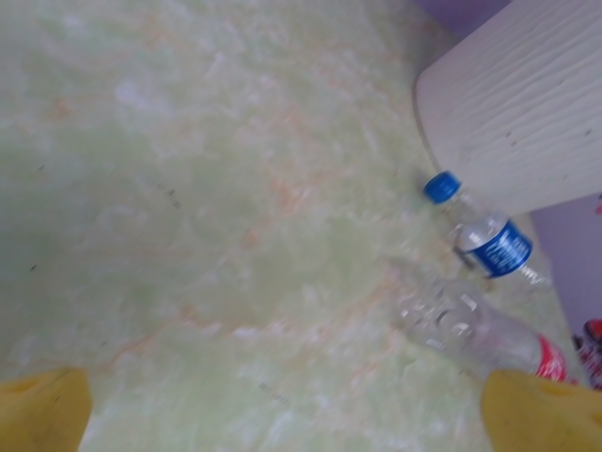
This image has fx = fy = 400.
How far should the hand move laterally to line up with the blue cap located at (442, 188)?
Right by 0.151 meters.

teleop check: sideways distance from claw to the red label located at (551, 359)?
Right by 0.226 meters.

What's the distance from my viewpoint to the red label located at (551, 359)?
0.332 meters.

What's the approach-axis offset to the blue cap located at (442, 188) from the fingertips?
0.295 meters.

